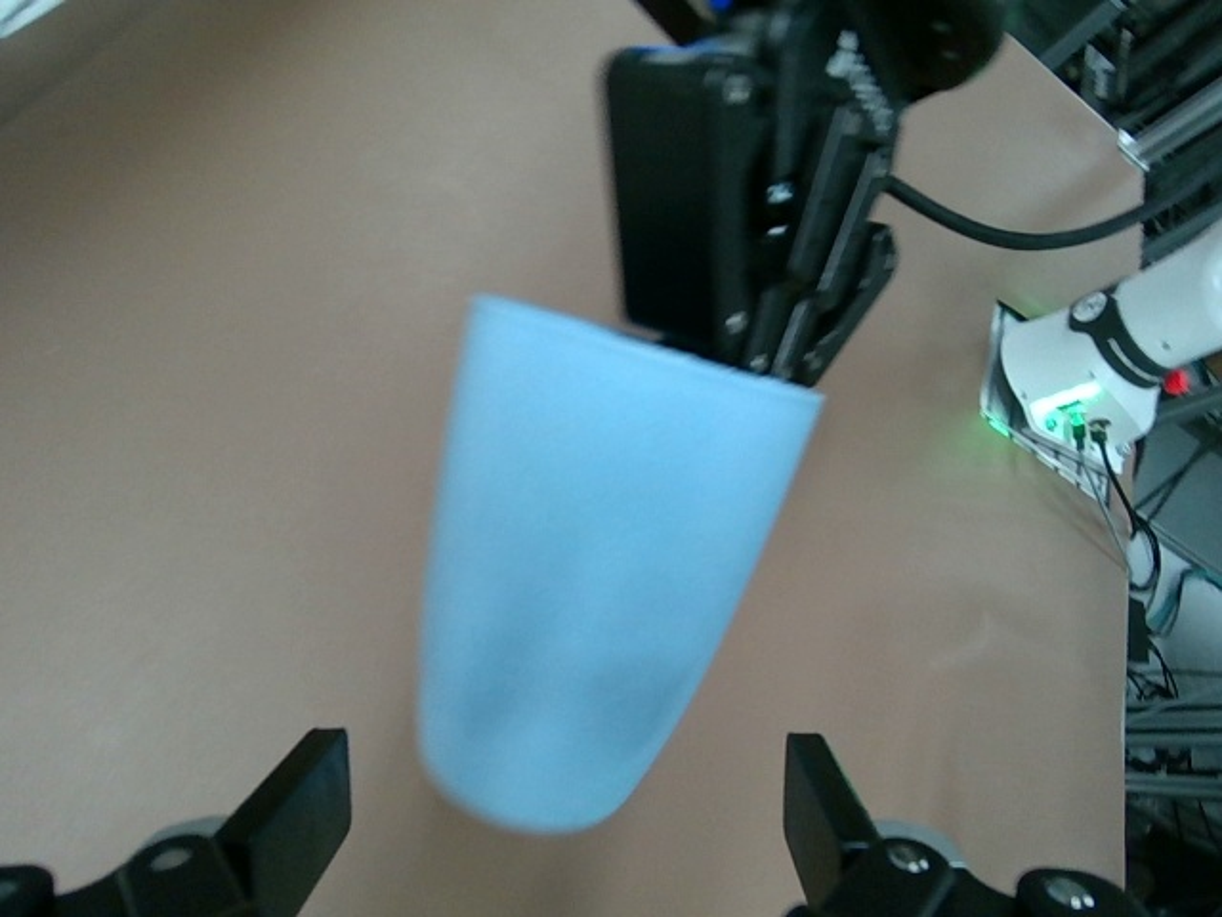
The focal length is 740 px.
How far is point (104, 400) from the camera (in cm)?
48.5
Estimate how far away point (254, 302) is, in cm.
54.6
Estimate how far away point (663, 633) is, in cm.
22.4
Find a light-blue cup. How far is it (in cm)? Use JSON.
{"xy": [617, 467], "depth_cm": 20.2}
